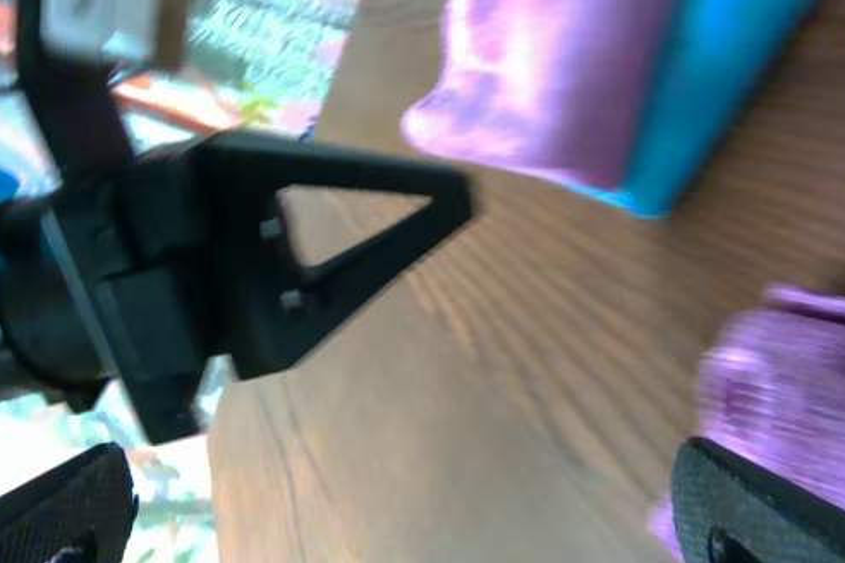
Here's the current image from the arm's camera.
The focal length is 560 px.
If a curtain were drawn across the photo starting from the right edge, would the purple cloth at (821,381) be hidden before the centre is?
yes

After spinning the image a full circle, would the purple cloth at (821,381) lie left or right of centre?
right

